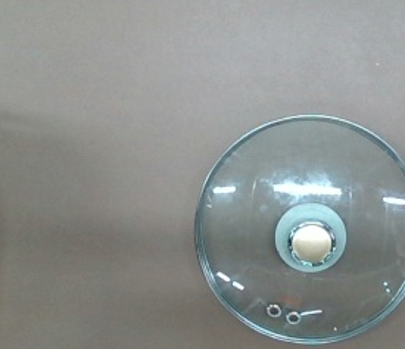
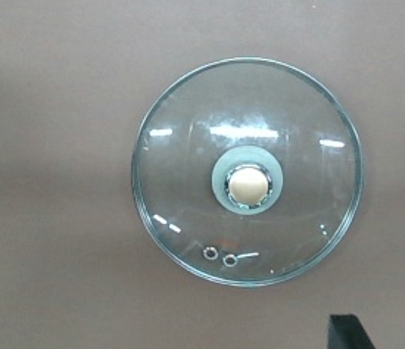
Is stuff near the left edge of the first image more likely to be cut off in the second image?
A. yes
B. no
A
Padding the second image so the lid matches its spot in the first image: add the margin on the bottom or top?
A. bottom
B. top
B
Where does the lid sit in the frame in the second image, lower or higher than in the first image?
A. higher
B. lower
A
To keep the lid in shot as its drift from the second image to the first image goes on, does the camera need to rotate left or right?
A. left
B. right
B
